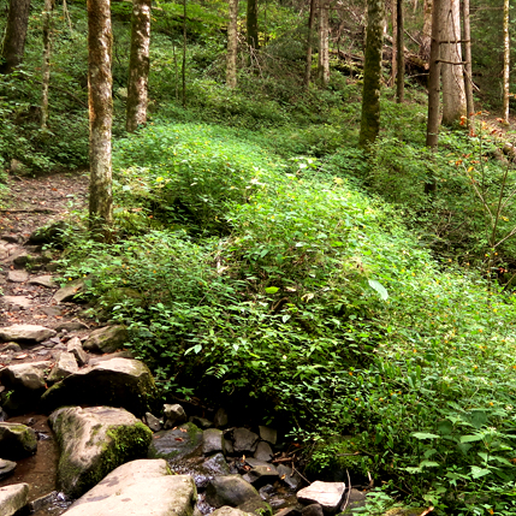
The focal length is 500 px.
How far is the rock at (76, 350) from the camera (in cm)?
507.4
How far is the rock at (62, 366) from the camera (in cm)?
471.9
